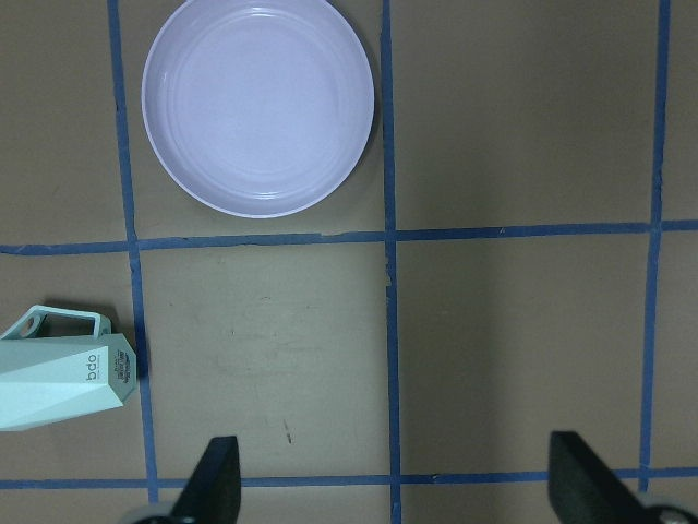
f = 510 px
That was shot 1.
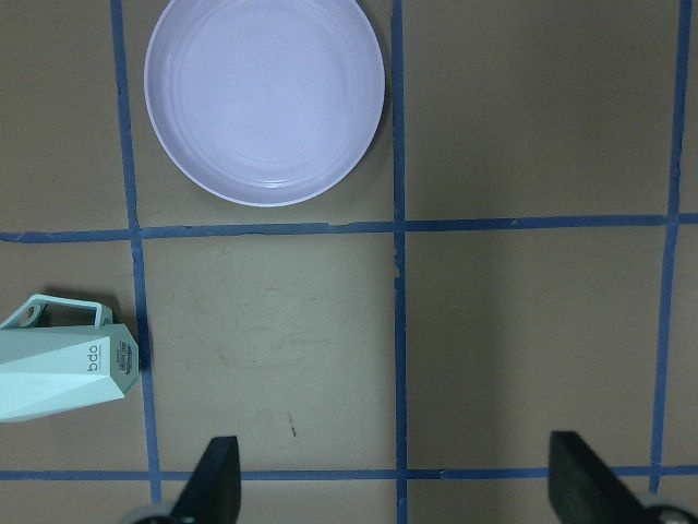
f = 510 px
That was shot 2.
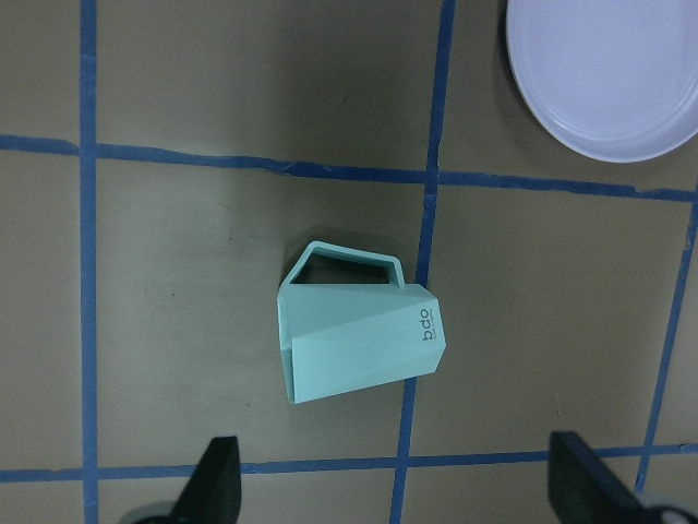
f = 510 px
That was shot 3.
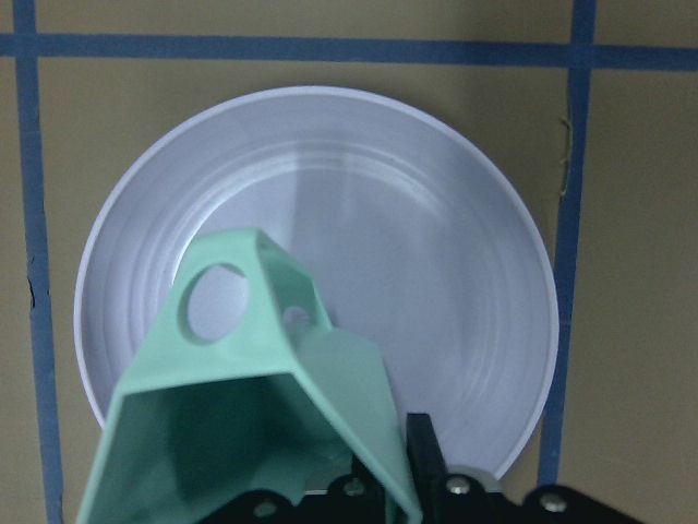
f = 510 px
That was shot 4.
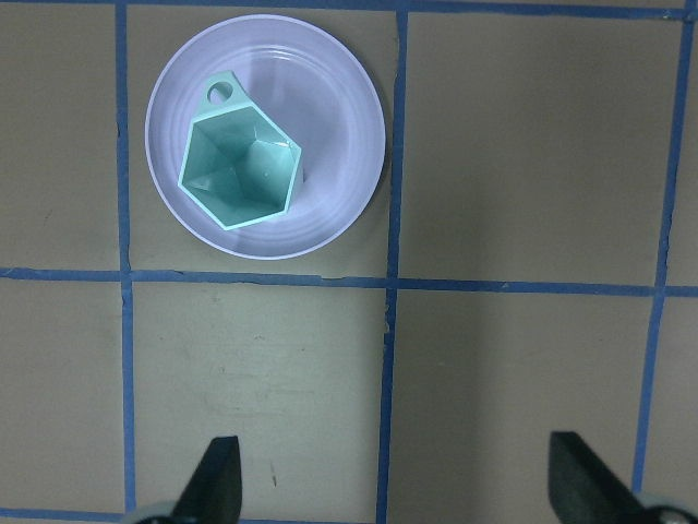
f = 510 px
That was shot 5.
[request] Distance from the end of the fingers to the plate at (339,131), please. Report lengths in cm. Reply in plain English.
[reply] About 32.5 centimeters straight-line.
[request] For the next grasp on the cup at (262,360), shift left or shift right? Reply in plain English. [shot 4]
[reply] Left for the cup at (262,360).
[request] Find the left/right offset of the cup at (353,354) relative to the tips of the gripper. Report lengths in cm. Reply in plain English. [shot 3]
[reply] That's 1.2 centimeters to the left.
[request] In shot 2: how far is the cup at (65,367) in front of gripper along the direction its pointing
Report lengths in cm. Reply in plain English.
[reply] Estimated 24.6 centimeters.
